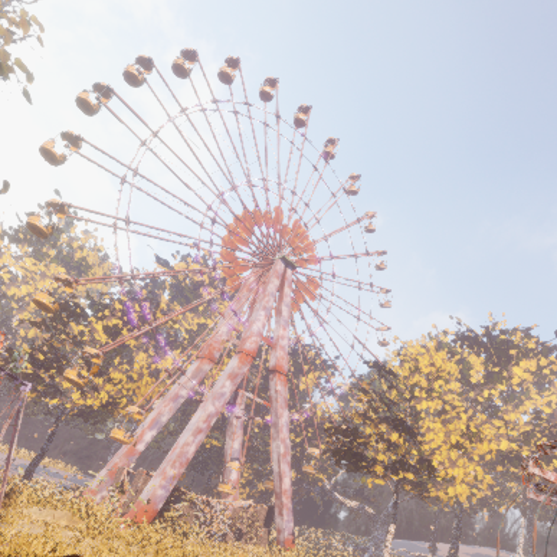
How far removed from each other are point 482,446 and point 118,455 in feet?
99.0

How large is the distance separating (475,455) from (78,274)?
6826 centimetres

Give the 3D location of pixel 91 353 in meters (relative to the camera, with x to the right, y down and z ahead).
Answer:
(-13.33, 5.68, 34.93)

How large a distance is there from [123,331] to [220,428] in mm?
29403

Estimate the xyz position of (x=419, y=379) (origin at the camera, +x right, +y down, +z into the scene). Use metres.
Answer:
(12.04, 8.67, 37.26)

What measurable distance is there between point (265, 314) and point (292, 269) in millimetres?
8646

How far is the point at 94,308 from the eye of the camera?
151 feet

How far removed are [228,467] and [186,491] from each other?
6.86 metres

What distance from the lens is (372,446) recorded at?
35.6 meters

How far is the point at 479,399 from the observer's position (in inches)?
1960

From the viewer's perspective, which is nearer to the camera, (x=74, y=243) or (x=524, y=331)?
(x=524, y=331)

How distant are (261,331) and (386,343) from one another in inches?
981

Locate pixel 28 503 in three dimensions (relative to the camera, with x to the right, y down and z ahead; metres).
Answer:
(-13.42, 12.32, 25.62)

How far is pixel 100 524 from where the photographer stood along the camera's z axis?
77.1 ft

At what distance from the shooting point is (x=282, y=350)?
4420 centimetres

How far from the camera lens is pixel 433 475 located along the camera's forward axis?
33.5m

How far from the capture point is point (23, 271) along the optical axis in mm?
77649

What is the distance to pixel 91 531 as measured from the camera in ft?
69.9

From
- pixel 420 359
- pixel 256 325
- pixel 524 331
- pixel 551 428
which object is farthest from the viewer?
pixel 524 331

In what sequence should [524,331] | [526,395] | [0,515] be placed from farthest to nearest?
[526,395] > [524,331] > [0,515]

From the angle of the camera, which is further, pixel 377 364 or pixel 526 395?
pixel 526 395

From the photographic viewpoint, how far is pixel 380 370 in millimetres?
37339
